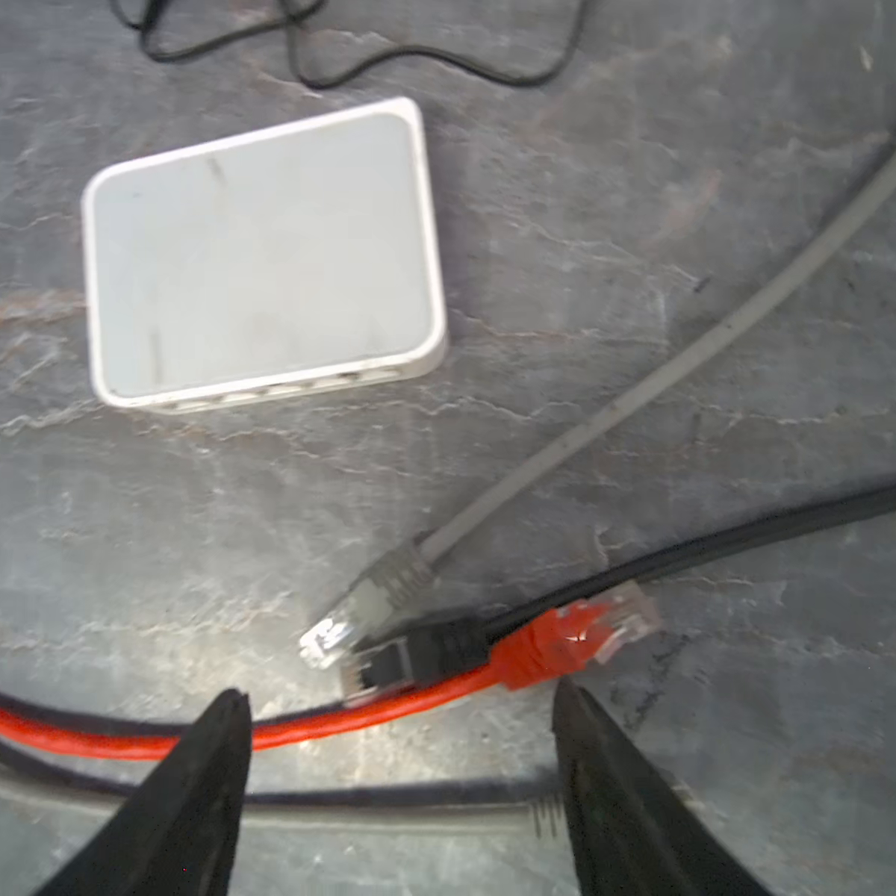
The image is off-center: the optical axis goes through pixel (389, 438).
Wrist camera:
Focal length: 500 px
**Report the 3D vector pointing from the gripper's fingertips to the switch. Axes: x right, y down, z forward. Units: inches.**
(-1.6, -3.8, 1.9)

